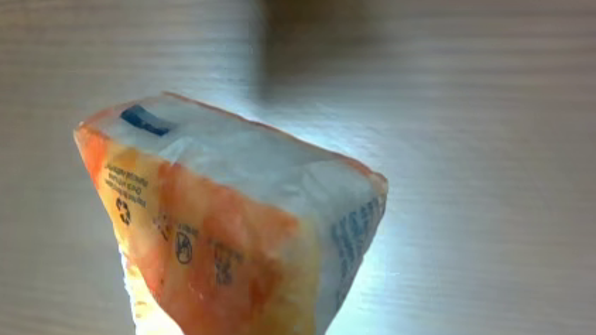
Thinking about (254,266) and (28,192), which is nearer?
(254,266)

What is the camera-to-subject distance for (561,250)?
0.613 feet

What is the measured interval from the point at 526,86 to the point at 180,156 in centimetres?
12.8

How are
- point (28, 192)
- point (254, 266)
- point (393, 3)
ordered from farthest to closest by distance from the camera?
point (28, 192) > point (393, 3) > point (254, 266)

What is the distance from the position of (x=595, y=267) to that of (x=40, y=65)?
0.747 ft

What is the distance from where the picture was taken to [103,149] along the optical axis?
80 millimetres

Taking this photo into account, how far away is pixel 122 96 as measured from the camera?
16.9 cm

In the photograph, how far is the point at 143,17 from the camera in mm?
155

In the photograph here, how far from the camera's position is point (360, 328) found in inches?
8.40

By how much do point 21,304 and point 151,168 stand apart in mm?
208

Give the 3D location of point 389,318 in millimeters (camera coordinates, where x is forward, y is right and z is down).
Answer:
(209, 41, 69)

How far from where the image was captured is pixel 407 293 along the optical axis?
202mm

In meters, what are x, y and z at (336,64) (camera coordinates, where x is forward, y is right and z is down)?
(0.159, 0.012, -0.035)

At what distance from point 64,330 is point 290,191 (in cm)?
22.3

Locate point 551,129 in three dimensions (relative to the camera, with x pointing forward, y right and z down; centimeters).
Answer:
(16.5, 8.4, -1.2)

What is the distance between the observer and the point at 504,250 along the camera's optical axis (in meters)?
0.189

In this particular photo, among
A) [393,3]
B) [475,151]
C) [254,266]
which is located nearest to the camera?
[254,266]

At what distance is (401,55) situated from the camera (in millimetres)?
157

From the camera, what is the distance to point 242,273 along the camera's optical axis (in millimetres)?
63

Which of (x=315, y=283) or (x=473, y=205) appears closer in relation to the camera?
(x=315, y=283)

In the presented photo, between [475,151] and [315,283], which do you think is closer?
[315,283]

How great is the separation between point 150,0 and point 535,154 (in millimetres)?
143

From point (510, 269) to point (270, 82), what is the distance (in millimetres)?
122
